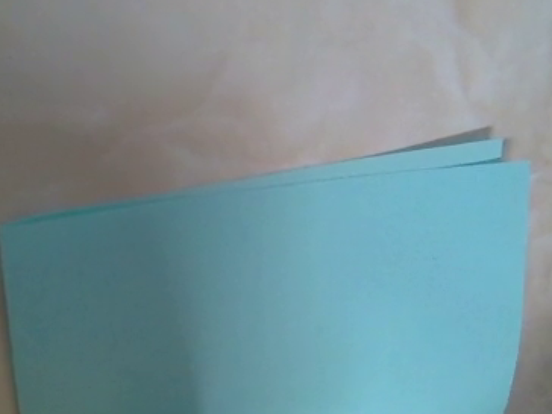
**Compared to the spot at <199, 38>, how much farther from the lens is the spot at <413, 269>? Reply in plain English.**
That's about 1.5 inches.

**Does the spot at <514, 85> fall at a range of less than 8 inches from the camera? Yes or no?**
yes

**Which is closer to the camera if you compare the spot at <17, 213> and the spot at <349, 370>? Reply in plain English.**
The spot at <17, 213>, by the look of it.

